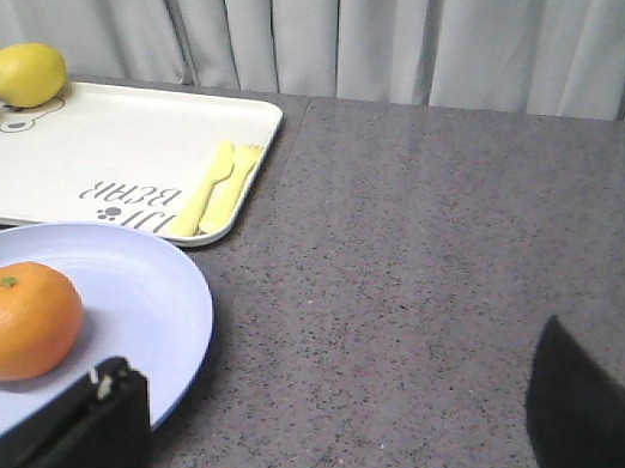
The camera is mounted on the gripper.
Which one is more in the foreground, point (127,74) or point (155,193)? point (155,193)
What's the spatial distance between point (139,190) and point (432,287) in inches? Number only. 10.8
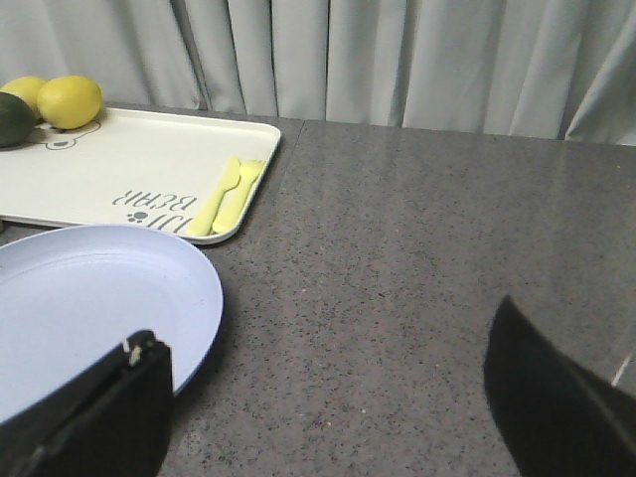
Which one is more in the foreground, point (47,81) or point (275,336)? point (275,336)
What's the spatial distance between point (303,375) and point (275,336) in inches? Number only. 1.7
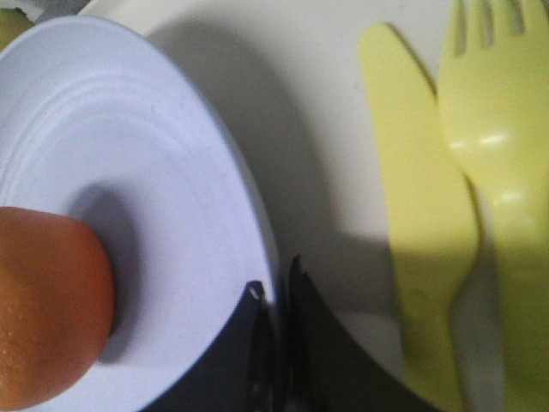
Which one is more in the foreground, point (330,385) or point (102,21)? point (330,385)
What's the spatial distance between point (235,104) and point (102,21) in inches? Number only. 2.1
